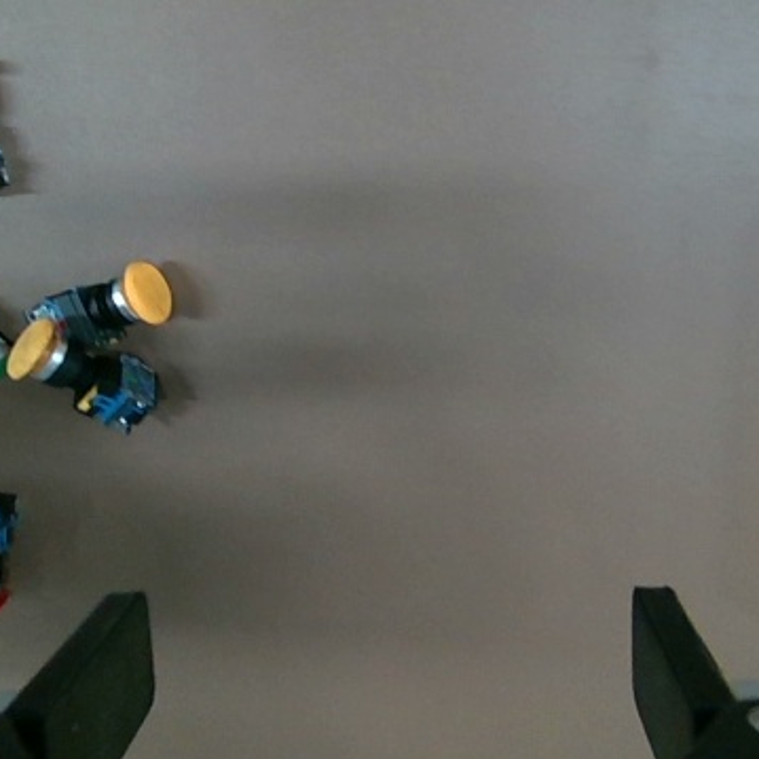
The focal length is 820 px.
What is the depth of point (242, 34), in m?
0.46
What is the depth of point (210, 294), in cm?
49.9
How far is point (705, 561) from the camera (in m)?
0.49
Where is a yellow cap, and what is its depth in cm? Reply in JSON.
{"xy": [149, 292], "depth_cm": 47.8}
